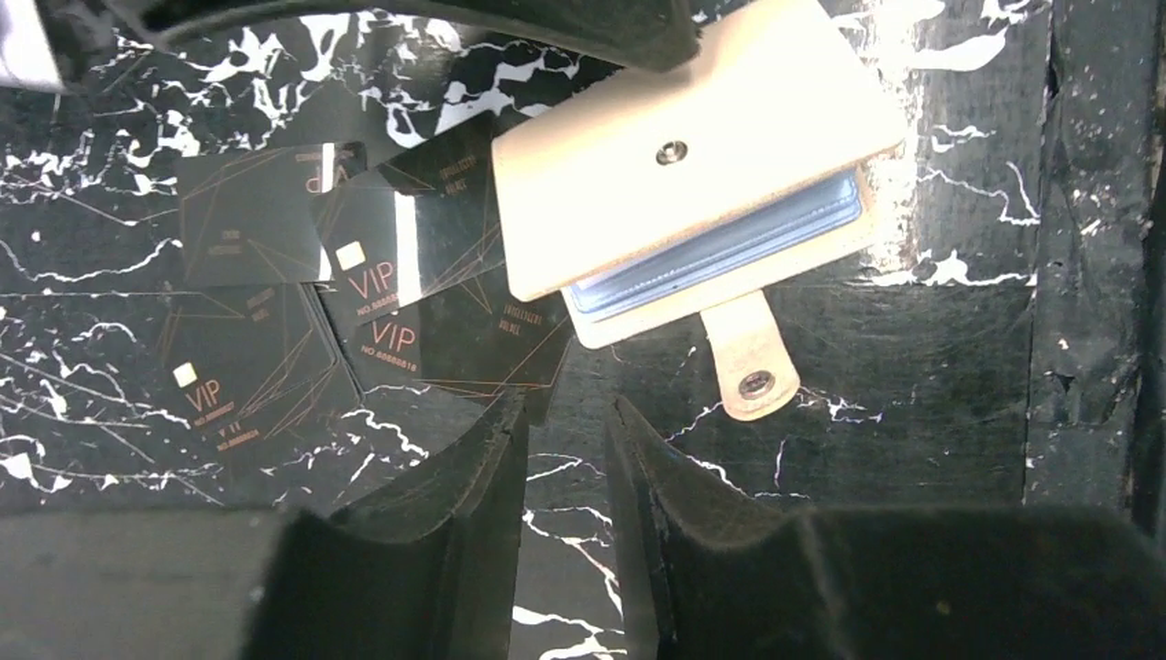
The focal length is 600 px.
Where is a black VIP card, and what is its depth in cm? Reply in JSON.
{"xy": [249, 191], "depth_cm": 24.7}
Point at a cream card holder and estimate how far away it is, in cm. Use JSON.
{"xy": [686, 193], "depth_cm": 15.2}
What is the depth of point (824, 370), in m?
0.20
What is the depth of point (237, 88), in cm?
24.3
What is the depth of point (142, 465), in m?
0.28
